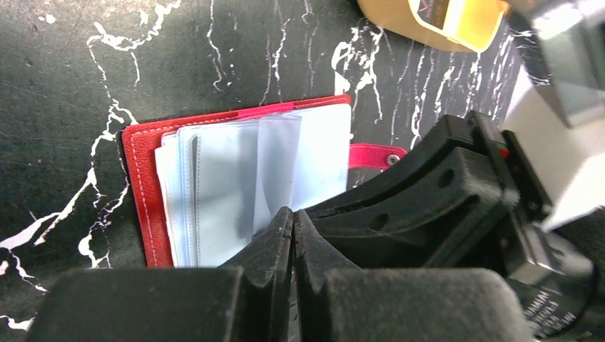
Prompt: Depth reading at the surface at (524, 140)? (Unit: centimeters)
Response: That's 11.9 centimeters.

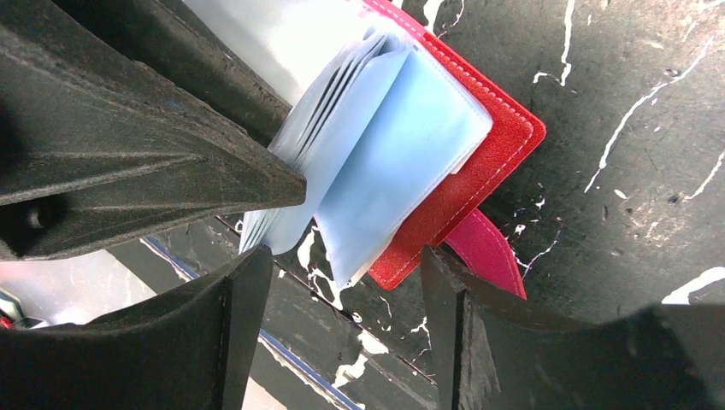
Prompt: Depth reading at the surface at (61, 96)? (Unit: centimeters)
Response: That's 7.9 centimeters.

